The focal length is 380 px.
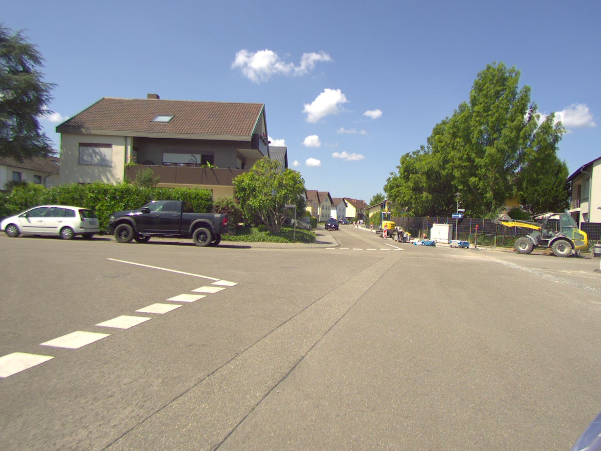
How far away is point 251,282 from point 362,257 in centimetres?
694

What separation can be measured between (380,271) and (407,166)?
30480 mm

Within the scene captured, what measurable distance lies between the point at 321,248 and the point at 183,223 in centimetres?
664

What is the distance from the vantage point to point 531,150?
28.1 meters

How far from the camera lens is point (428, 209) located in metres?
36.8

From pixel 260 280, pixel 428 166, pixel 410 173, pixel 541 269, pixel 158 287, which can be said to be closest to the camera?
pixel 158 287

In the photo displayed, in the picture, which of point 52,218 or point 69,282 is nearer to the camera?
point 69,282

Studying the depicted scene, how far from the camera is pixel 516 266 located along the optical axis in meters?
13.0

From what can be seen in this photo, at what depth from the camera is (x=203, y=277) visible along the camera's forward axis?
8422 millimetres

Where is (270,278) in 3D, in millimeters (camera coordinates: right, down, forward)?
(-671, 1166, 8611)

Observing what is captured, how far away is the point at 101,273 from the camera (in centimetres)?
885

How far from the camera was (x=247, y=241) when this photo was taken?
20.9 m

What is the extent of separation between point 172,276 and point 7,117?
72.0 feet

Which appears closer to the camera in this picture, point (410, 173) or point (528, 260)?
point (528, 260)

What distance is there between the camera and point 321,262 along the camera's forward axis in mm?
12082

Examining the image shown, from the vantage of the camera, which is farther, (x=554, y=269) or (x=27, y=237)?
(x=27, y=237)

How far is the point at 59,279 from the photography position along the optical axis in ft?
26.4

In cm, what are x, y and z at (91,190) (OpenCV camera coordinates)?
(-1179, -189, 2163)

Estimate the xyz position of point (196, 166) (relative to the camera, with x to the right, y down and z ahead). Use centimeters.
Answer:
(-752, -414, 2742)

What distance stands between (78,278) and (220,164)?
2076 cm

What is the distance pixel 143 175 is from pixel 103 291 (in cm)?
1771

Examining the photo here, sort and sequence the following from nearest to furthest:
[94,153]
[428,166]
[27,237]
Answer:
[27,237], [94,153], [428,166]

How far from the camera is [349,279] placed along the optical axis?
8.98 m
